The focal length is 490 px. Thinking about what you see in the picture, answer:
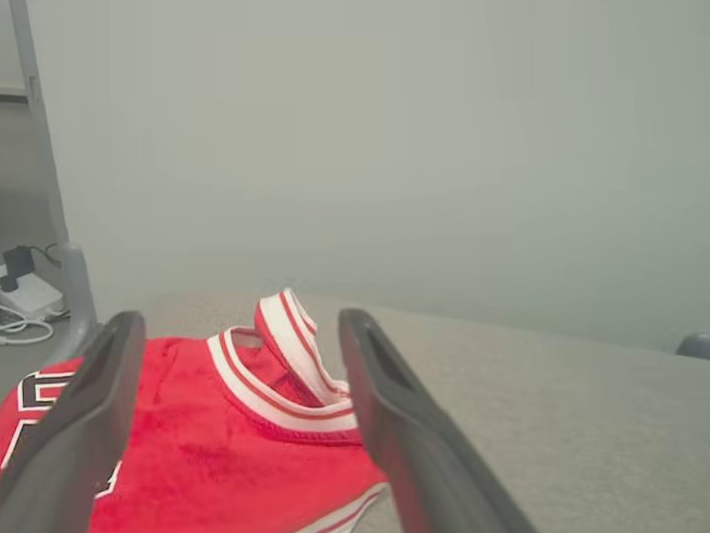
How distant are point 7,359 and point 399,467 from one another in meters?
1.03

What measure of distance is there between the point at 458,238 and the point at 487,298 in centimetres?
10.6

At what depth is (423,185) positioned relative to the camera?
26.85 inches

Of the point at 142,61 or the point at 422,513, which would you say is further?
the point at 142,61

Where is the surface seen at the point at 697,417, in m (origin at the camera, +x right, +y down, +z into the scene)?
(0.239, 0.108, 0.387)

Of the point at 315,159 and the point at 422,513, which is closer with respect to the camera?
the point at 422,513

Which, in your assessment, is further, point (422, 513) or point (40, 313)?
point (40, 313)

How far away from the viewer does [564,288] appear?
0.74 metres

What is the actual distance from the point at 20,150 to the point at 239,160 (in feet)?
6.00

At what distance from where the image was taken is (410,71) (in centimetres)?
61.8

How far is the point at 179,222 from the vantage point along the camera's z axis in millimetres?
724

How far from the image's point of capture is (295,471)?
245 mm

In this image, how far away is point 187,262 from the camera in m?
0.76

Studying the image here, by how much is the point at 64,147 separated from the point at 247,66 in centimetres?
31.4

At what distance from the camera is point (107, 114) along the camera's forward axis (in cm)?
65.0

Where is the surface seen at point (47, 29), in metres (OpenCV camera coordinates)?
(-0.409, -0.324, 0.596)

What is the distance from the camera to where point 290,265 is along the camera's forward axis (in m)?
0.75

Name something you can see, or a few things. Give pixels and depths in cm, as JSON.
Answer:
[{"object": "garment", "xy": [220, 466], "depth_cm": 23.3}]
